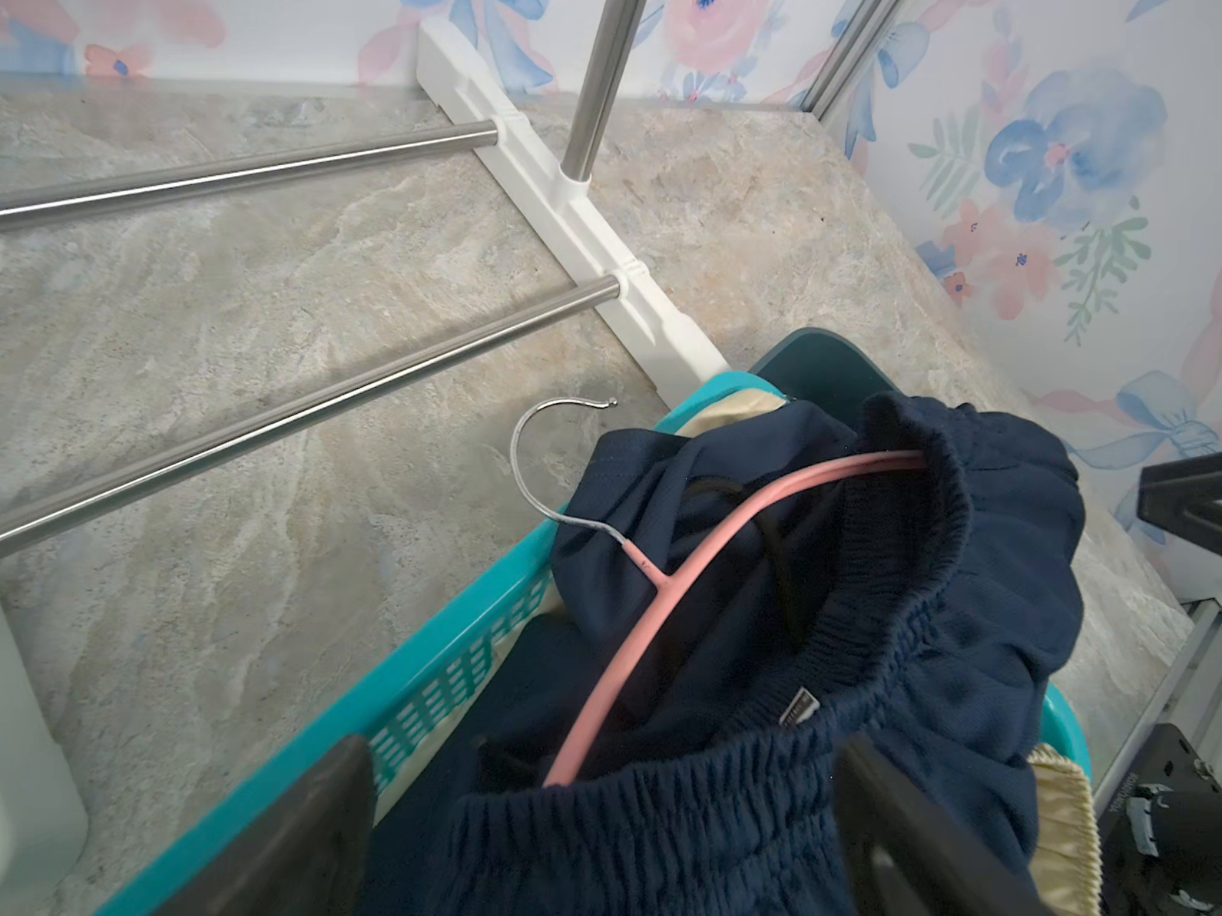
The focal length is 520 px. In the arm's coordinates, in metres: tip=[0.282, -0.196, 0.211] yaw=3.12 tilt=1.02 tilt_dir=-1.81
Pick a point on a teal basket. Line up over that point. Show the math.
Teal basket: at (432, 674)
Spot straight below the gripper: (532, 763)
Error right in the picture: about -0.033 m
Error up in the picture: about 0.025 m
Picture right, in the arm's axes = (cos(yaw), sin(yaw)) = (cos(3.12), sin(3.12)) = (-1.000, 0.022)
Picture up, in the arm's axes = (-sin(yaw), cos(yaw)) = (-0.022, -1.000)
Move = error right * picture right + error up * picture up = -0.033 * (-1.000, 0.022) + 0.025 * (-0.022, -1.000) = (0.032, -0.026) m
Target = tip + move = (0.282, -0.196) + (0.032, -0.026) = (0.314, -0.222) m
Distance to move = sqrt(0.032^2 + (-0.026)^2) = 0.041 m
Lined up already (within 0.02 m)? 0.041 >= 0.02, so no
